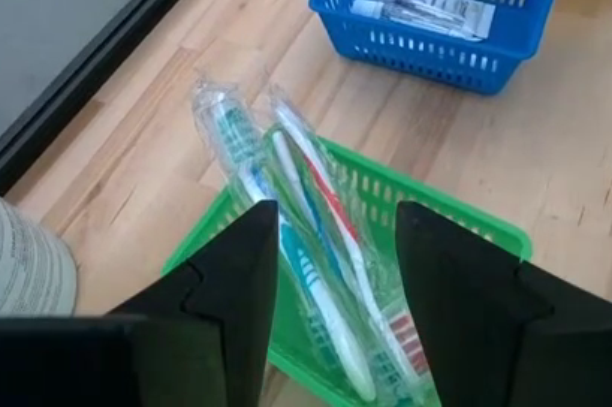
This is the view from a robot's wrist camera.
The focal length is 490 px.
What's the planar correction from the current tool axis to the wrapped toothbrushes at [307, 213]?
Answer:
0.4 cm left, 6.5 cm down
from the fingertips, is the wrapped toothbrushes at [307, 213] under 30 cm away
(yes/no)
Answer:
yes
